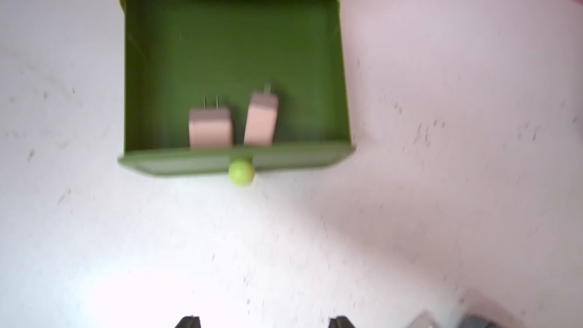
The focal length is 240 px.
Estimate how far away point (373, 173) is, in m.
0.255
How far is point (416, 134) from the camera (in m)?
0.262
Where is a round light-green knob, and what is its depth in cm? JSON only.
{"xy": [241, 172], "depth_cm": 20.5}
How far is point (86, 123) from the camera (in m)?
0.250
